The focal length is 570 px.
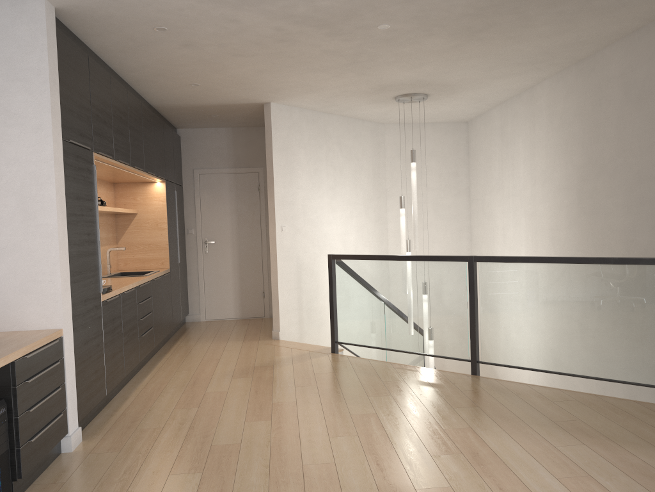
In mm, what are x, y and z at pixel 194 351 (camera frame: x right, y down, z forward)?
(-1430, 1128, 6081)

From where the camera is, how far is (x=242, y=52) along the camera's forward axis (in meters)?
4.51

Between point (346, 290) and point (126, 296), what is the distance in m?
2.05

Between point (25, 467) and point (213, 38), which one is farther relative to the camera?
point (213, 38)

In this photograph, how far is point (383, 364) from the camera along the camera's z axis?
17.2 ft

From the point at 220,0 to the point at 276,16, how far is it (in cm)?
44

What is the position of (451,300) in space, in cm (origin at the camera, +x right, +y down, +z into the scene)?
(107, 47, 488)

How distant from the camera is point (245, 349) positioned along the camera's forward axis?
6077mm

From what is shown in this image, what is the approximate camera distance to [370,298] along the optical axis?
544 centimetres

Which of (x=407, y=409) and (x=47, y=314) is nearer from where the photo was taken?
(x=47, y=314)

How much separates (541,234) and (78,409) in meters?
4.72

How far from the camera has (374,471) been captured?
9.87 feet

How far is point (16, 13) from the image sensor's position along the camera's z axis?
3.31 metres

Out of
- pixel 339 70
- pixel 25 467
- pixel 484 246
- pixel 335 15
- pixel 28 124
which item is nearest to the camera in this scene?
pixel 25 467

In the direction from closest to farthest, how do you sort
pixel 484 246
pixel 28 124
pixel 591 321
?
pixel 28 124 < pixel 591 321 < pixel 484 246

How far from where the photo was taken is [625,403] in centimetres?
392

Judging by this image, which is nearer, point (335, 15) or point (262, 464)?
point (262, 464)

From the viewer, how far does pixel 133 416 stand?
4.03 meters

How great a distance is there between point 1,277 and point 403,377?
3.07 m

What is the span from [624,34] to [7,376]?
4.80 m

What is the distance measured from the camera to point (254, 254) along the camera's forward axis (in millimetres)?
8036

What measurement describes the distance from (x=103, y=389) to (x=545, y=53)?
4469mm

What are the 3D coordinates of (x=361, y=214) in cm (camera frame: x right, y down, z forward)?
(46, -43, 769)
